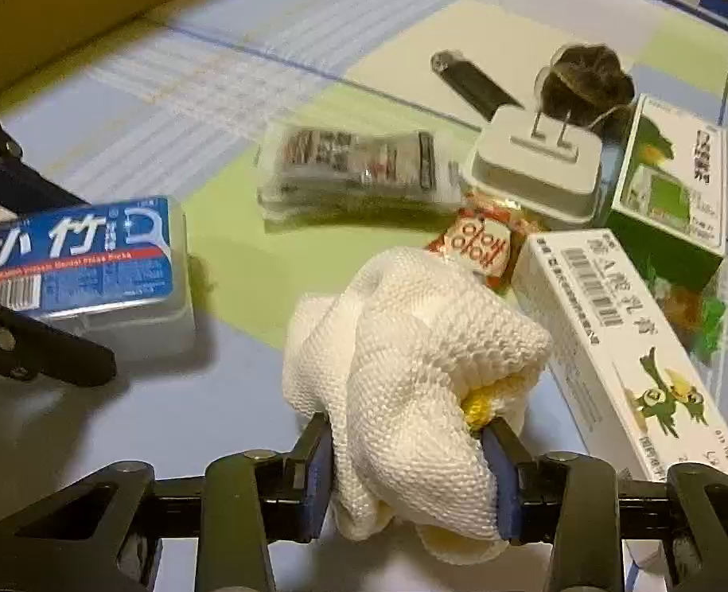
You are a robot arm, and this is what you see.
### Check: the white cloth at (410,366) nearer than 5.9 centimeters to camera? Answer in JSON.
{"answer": false}

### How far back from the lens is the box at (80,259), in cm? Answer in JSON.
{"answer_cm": 18.4}

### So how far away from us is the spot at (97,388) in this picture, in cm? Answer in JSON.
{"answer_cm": 19.0}

